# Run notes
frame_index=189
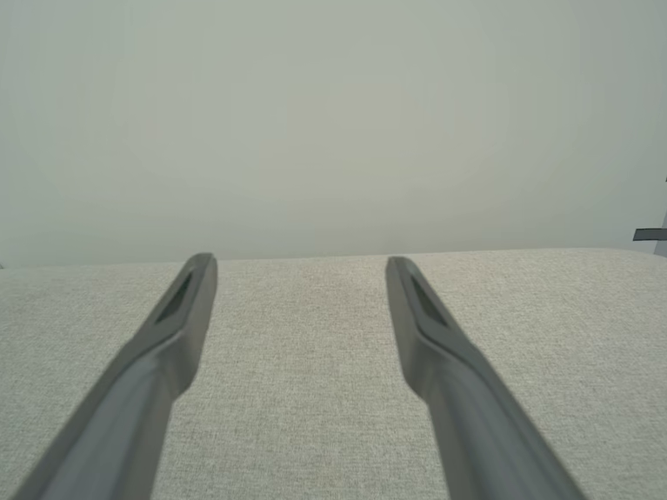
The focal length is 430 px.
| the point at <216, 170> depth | 65cm |
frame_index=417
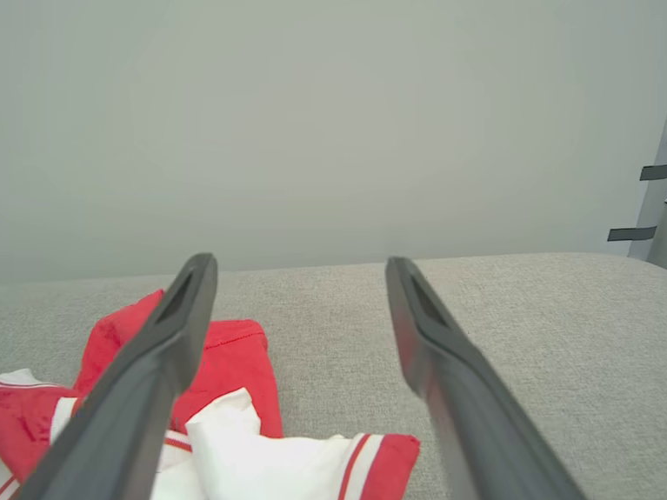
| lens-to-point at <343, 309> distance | 38cm |
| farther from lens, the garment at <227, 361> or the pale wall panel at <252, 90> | The pale wall panel |
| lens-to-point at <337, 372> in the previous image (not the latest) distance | 31cm |
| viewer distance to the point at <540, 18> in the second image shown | 51cm |
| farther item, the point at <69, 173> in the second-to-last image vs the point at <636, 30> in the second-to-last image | The point at <69, 173> in the second-to-last image |
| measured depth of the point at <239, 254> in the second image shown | 66cm |
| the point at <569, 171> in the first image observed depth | 62cm |
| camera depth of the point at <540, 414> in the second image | 27cm |
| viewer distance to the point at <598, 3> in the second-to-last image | 52cm |
